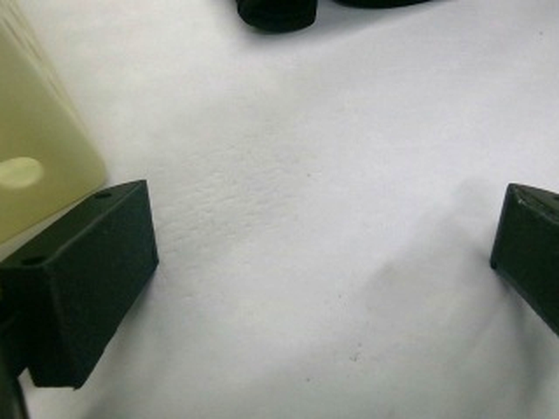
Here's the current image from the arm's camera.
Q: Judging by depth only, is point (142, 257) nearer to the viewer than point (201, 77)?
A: yep
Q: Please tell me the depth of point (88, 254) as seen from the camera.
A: about 69 millimetres
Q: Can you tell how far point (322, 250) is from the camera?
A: about 99 millimetres
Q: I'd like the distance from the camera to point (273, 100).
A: about 121 millimetres
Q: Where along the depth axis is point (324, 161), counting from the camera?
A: about 111 millimetres
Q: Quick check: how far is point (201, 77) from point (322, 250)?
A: about 70 millimetres
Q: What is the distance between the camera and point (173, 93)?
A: about 123 millimetres
